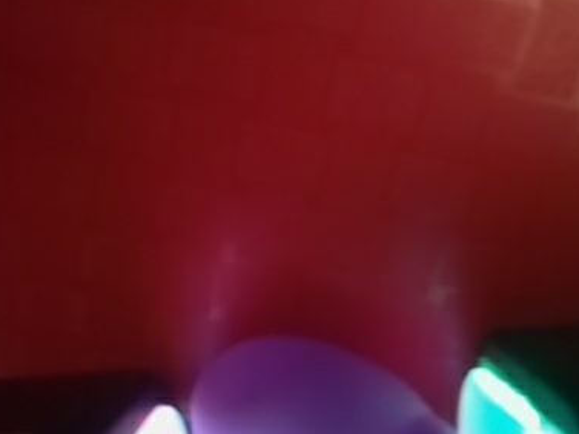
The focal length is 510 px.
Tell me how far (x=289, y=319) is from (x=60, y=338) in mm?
31

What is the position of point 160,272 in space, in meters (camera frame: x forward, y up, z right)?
(0.065, -0.007, -0.016)

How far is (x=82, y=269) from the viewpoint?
0.066 m

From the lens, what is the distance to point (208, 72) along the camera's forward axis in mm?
56

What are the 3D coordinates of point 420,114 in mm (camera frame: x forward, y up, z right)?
(56, 11, 14)

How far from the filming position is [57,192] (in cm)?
6.2

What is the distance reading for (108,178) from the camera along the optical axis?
0.201 ft

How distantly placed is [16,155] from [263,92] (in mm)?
31

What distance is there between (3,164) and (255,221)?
0.031 m

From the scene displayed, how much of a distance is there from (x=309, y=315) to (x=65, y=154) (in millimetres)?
35

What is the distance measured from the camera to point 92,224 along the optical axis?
64mm

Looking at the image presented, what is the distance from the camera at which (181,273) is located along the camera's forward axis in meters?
0.065

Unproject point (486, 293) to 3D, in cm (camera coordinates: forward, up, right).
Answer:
(6.1, -1.0, 2.4)

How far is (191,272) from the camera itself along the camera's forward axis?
64 millimetres

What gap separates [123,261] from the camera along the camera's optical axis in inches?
2.55

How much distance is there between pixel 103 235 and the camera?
0.209ft

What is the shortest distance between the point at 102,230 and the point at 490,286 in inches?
1.91

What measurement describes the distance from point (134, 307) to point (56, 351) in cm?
1.4
